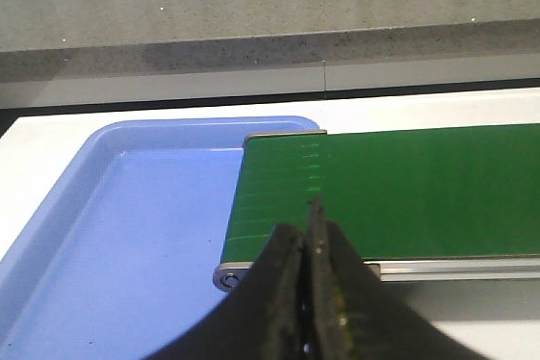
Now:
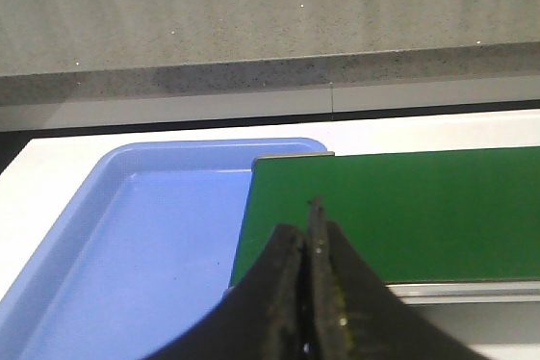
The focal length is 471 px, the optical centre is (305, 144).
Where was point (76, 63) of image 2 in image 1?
[62, 39]
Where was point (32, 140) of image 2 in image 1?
[19, 118]
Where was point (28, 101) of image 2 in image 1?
[14, 79]
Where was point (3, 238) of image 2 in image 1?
out of view
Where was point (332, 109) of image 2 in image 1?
[325, 87]
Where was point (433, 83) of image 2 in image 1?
[427, 61]
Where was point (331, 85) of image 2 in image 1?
[324, 63]
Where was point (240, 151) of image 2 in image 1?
[231, 130]
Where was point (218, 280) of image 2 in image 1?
[209, 258]
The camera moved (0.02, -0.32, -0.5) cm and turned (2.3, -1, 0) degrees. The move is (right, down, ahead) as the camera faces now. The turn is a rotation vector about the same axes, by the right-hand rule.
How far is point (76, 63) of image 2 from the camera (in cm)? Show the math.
Same point in image 1: (62, 39)
Lens distortion: small
With the camera's turn undone = (62, 39) rotated by (-2.3, 1, 0) degrees = (74, 60)
Disparity in y = 60 - 63 = -3 px, too small to triangulate
Depth ≈ 61.5 cm
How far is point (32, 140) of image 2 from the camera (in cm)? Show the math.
Same point in image 1: (19, 118)
Lens distortion: small
With the camera's turn undone = (19, 118) rotated by (-2.3, 1, 0) degrees = (31, 137)
Disparity in y = 137 - 140 = -3 px, too small to triangulate
Depth ≈ 65.1 cm
